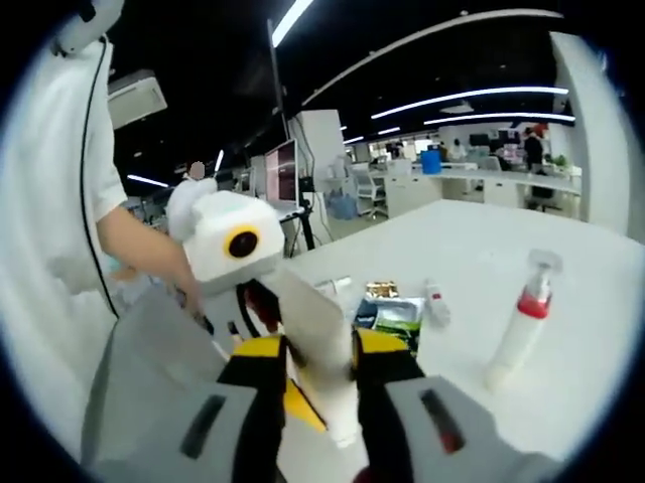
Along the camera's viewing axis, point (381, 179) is 3.35 meters out.
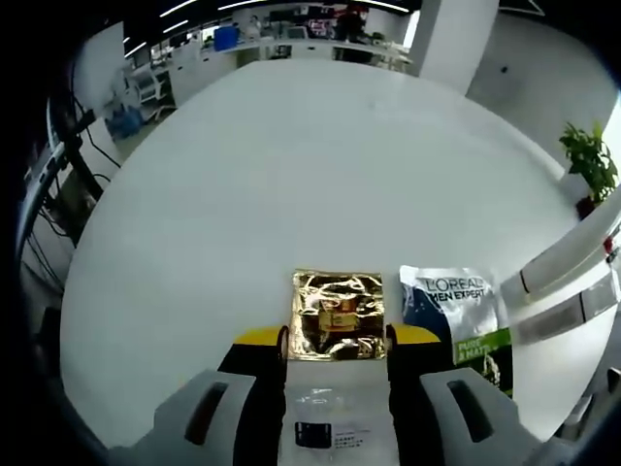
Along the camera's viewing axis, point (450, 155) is 0.26 meters out.
